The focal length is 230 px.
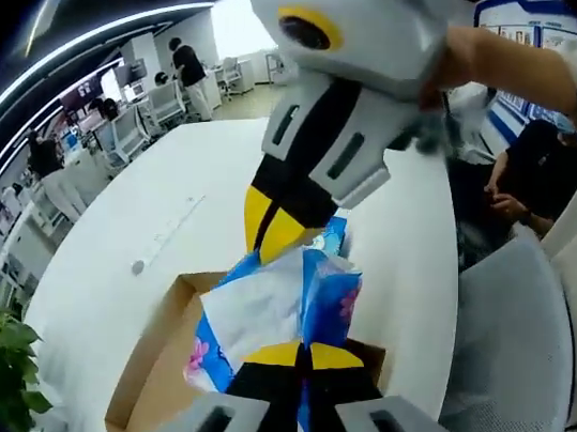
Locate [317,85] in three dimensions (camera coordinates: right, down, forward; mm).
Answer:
(15, -74, 111)

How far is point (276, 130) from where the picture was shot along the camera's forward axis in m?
0.13

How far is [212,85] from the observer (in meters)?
3.05

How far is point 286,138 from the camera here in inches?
4.89

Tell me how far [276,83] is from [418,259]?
4684mm

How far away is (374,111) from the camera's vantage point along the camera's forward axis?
9.5 cm

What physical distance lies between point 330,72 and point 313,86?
15 mm

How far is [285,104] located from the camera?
124mm

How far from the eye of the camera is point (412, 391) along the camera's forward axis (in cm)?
19.1

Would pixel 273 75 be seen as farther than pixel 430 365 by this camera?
Yes

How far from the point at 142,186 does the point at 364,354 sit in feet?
2.50

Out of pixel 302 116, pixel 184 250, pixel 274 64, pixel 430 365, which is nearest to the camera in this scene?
pixel 302 116

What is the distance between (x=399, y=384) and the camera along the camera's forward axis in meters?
0.20

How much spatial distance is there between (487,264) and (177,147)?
100.8cm

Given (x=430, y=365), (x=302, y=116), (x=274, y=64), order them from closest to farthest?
(x=302, y=116), (x=430, y=365), (x=274, y=64)

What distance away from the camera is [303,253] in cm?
14.2

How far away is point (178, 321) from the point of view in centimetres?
29.4

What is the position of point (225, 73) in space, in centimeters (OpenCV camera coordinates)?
(-121.6, -268.5, 348.8)

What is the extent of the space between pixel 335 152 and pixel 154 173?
0.76 m

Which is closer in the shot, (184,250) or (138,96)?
(184,250)

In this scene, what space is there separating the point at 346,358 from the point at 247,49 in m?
5.12

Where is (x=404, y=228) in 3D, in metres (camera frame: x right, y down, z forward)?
(0.216, 0.020, 0.383)

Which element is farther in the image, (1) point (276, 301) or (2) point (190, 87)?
(2) point (190, 87)
